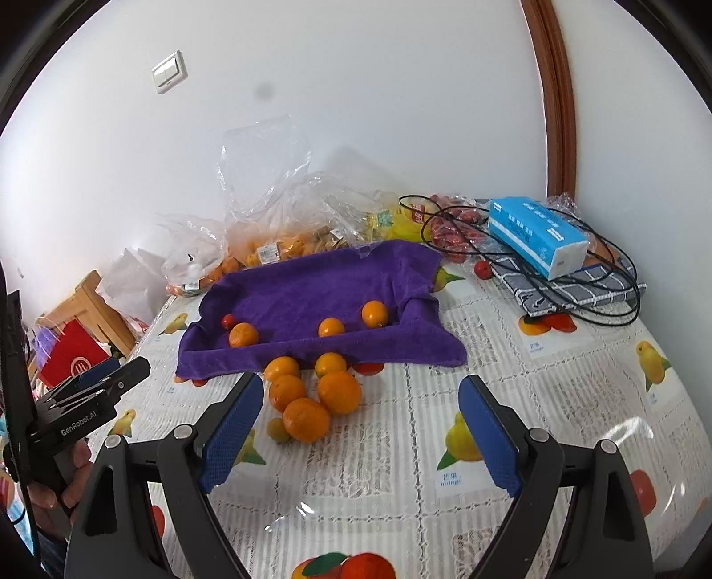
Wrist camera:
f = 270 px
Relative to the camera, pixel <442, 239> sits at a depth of 43.2 centimeters.
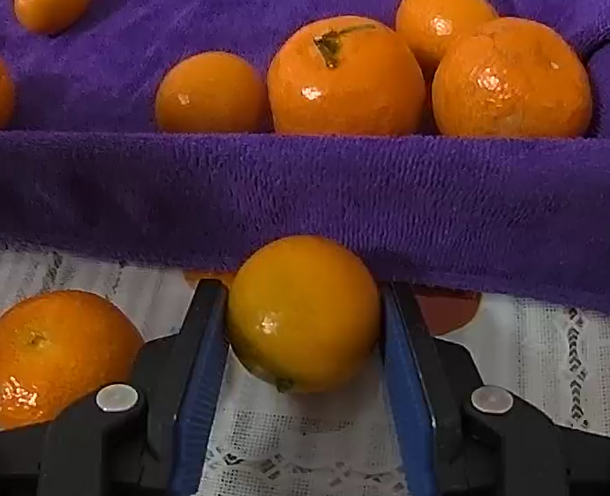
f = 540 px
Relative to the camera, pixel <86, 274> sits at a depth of 15.4 centimeters.
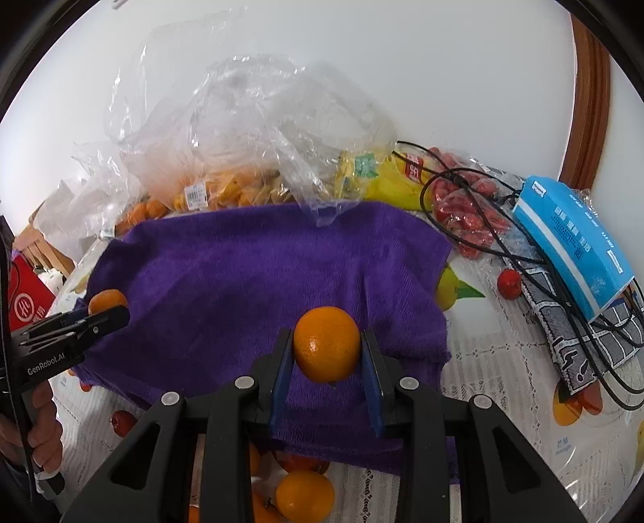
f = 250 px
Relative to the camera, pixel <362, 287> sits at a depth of 20.2 centimeters.
